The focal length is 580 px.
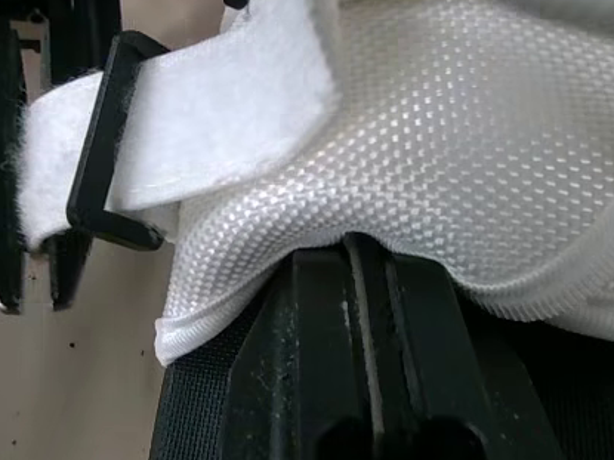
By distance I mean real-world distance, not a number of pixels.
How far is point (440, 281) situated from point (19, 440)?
104 mm

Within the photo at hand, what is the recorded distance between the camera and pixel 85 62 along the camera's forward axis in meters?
0.113

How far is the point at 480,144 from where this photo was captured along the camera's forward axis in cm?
6.6

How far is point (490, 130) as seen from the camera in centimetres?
6.6

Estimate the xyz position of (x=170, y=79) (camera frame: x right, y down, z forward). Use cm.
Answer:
(-1.9, -2.1, 7.9)

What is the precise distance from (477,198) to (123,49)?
0.175ft

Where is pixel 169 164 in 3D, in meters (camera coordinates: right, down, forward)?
(-0.018, -0.009, 0.076)

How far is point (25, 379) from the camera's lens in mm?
135

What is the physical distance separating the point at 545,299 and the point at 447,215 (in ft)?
0.053

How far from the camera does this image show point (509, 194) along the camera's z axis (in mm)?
68

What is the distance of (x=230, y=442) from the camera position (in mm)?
60

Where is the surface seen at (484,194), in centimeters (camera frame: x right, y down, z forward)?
(2.1, -0.4, 6.8)

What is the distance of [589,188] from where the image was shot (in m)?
0.065

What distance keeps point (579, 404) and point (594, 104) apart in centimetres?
3.9

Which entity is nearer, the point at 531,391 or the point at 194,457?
the point at 531,391

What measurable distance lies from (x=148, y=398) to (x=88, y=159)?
0.064 metres

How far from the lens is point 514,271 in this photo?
0.229ft

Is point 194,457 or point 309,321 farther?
point 194,457

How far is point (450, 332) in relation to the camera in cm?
6.3
